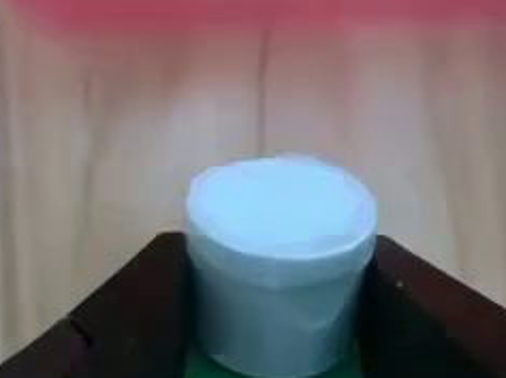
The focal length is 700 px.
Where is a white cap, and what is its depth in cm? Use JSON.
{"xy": [280, 208], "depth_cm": 9.3}
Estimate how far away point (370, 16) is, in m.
0.215
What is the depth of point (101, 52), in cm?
19.5
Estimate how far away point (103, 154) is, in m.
0.192
